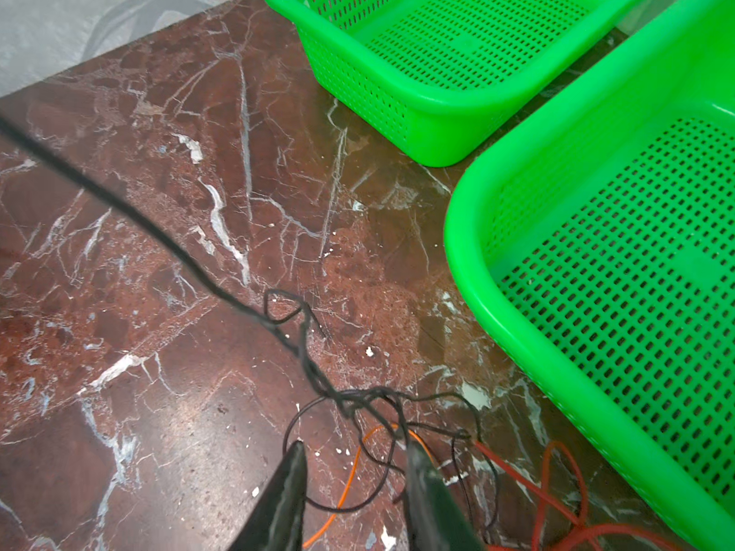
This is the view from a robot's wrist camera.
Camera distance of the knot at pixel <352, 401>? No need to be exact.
about 219 mm

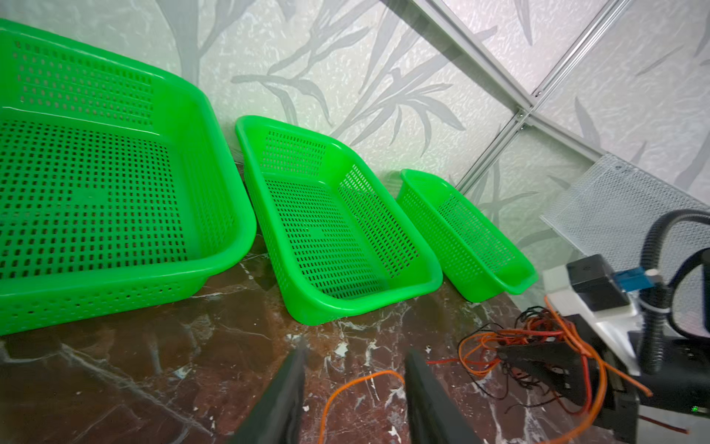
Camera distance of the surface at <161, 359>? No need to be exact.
about 228 mm

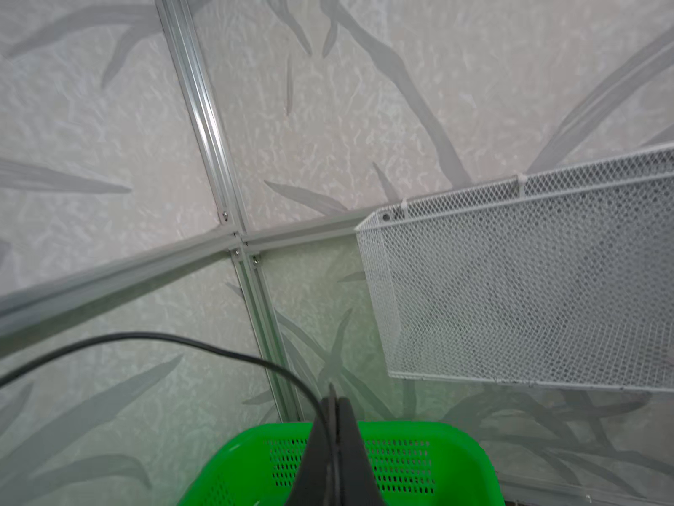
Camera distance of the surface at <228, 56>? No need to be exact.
about 439 mm

